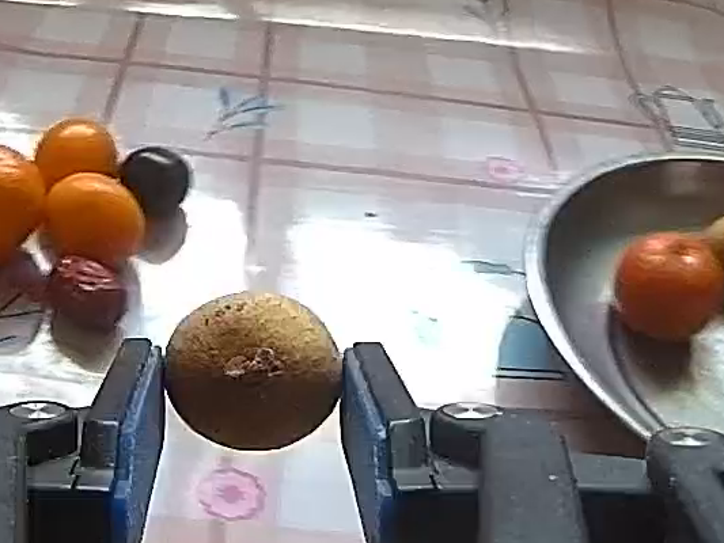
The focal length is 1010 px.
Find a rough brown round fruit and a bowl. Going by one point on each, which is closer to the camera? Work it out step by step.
Rough brown round fruit: pixel (250, 368), depth ≈ 13.5 cm
Bowl: pixel (594, 314), depth ≈ 28.6 cm
Depths: 13.5 < 28.6
Answer: rough brown round fruit
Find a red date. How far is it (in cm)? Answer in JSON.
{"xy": [87, 289], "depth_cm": 28.6}
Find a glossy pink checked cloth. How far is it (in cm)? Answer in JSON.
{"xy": [349, 2], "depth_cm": 48.5}
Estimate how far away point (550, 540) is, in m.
0.077
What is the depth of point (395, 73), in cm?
44.3
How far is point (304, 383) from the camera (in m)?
0.136
